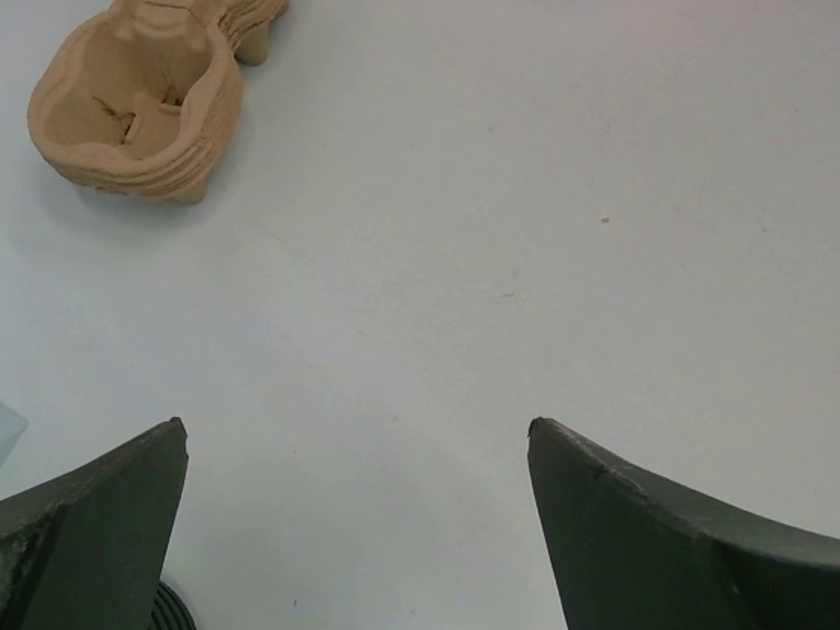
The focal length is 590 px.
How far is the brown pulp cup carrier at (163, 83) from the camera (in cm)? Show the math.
Actual span ~ 10.7 cm
Edge pixels: (65, 41), (238, 116)
Span in pixels = sqrt((238 - 65)**2 + (116 - 41)**2) = 189 px
Distance from the camera = focal length * actual span / span in pixels = 590 * 10.7 / 189 = 33.4 cm
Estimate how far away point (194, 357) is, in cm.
32.7
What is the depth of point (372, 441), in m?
0.300
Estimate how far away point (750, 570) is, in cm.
6.6
